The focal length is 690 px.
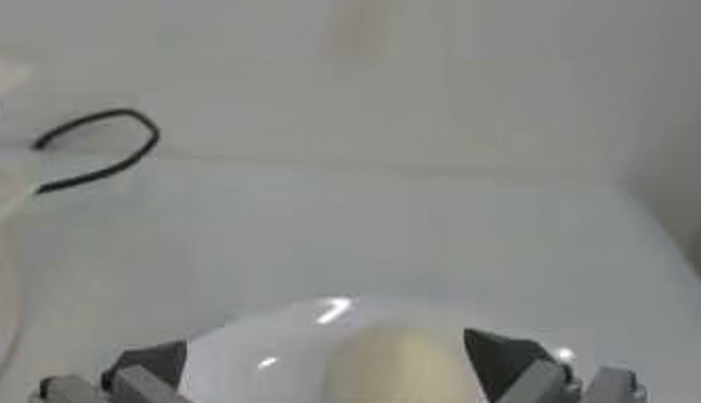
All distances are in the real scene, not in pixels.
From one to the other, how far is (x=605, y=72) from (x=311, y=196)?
0.940 feet

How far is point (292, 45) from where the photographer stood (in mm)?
612

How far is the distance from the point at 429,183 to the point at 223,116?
207mm

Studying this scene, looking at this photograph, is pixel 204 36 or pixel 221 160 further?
pixel 221 160

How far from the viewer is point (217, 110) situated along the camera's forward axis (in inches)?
25.14

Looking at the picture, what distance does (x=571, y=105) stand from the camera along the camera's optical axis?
64.6 cm

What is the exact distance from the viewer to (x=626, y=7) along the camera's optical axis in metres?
0.61

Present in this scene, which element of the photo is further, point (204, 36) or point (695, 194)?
point (695, 194)

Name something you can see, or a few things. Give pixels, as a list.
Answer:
- bun [408,368]
- black cord [118,166]

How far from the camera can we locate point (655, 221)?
66.2 cm

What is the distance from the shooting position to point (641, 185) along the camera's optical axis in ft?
2.25

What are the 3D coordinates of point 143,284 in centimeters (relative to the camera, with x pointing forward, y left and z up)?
(50.4, 15.4, -6.1)

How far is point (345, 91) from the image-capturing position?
2.077ft

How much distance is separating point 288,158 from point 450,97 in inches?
6.35

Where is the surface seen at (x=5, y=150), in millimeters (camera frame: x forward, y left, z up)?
(654, 341, 50)

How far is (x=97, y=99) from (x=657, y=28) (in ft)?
1.66

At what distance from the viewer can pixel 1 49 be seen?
611mm
